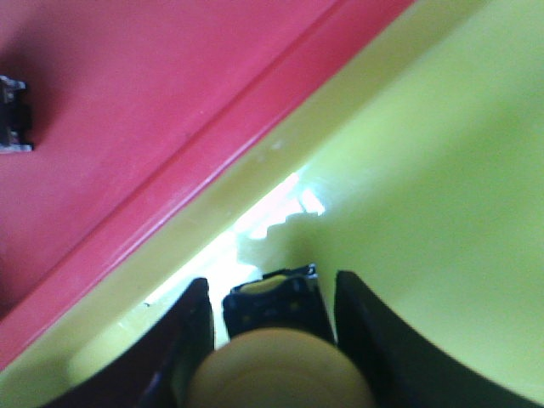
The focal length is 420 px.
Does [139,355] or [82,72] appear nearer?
[139,355]

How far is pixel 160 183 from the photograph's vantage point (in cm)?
14.2

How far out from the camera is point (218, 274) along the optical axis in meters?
0.17

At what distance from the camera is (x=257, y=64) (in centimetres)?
16.0

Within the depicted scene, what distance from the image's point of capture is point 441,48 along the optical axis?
0.484ft

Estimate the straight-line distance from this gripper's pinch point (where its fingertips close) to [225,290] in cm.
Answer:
5.9

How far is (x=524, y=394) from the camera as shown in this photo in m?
0.15

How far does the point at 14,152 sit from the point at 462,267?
0.19 metres

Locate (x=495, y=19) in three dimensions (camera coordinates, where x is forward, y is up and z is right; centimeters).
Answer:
(14.3, 6.0, 7.7)

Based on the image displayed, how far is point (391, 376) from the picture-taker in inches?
2.66

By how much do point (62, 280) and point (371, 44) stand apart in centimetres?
13.2

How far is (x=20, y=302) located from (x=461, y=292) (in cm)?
16.1

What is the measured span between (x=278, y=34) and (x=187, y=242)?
0.284 ft

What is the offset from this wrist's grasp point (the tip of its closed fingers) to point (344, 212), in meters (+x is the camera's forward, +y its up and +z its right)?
(0.042, 0.025, 0.026)

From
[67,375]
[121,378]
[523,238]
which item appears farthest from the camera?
[67,375]

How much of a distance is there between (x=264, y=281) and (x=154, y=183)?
0.179 ft

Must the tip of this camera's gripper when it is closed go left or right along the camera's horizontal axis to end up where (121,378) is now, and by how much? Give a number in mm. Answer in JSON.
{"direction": "left", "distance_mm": 27}

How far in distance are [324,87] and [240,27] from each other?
0.05m

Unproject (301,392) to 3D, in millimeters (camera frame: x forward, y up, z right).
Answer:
(76, -35, 6)

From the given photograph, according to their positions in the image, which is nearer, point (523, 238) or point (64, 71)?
point (523, 238)

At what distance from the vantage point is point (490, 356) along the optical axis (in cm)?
15.1

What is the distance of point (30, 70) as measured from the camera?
7.10 inches

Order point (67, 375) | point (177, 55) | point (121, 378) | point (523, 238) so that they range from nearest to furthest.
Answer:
point (121, 378) → point (523, 238) → point (177, 55) → point (67, 375)

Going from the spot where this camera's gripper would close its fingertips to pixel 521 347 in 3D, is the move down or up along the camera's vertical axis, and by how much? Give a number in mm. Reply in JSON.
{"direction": "down", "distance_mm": 22}

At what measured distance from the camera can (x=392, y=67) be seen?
0.480ft

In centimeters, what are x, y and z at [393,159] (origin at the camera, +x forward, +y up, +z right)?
(15.4, 1.3, 4.5)
